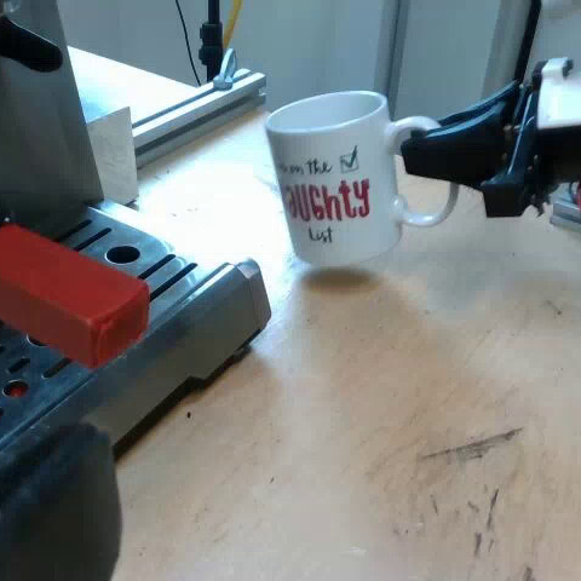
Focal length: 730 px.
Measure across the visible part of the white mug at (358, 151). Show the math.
Real size ≈ 11.2 cm
Endpoints: (344, 92), (384, 251)
Size in pixels = sqrt((384 - 344)^2 + (251 - 92)^2) = 164 px
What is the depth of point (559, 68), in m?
0.41
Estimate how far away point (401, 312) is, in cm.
50.6
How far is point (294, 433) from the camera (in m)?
0.41
